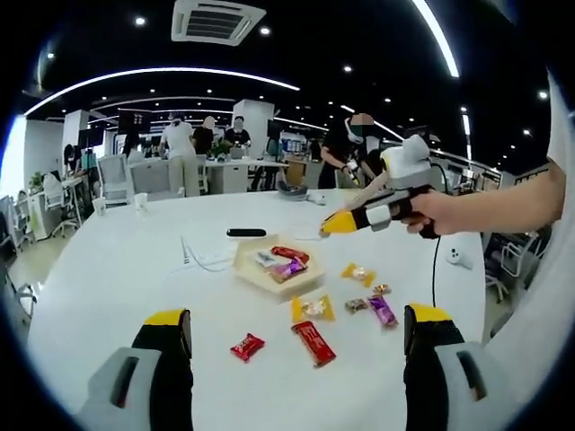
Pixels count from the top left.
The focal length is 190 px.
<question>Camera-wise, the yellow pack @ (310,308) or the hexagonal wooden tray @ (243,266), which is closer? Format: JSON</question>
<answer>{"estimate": "yellow pack"}</answer>
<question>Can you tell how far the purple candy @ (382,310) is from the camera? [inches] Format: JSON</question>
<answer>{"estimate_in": 12.0}</answer>
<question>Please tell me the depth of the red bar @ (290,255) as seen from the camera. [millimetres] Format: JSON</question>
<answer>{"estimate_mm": 469}</answer>
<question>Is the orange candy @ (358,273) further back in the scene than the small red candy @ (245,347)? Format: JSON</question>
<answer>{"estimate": true}</answer>
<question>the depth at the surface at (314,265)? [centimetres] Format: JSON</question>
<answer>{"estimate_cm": 43.9}</answer>
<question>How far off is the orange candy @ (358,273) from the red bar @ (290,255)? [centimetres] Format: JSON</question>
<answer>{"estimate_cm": 17.1}</answer>
